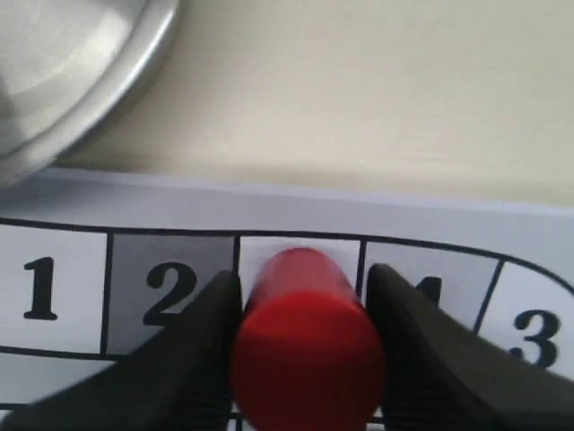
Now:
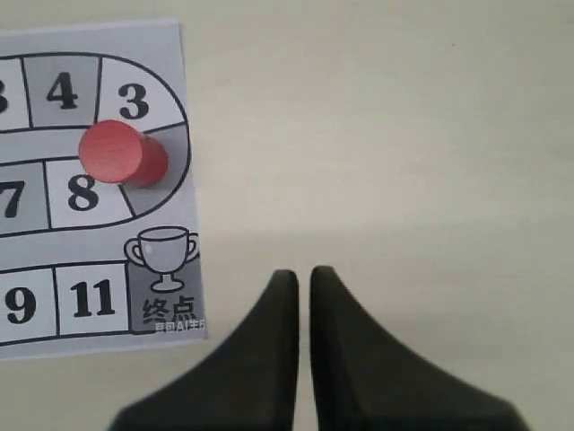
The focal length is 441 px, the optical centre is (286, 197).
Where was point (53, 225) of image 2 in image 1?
out of view
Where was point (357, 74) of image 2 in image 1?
out of view
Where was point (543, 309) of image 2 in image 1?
out of view
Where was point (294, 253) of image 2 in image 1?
out of view
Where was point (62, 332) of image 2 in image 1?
out of view
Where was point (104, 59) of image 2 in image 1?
[508, 264]
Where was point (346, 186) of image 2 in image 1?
out of view
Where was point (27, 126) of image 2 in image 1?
hidden
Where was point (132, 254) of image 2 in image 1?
out of view
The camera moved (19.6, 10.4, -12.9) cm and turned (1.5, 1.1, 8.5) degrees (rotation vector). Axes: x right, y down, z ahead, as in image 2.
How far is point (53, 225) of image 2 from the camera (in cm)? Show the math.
Same point in image 1: out of view, so can't triangulate
Depth ≈ 29.1 cm
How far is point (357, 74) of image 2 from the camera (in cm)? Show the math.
Same point in image 1: out of view, so can't triangulate
Depth ≈ 29.6 cm
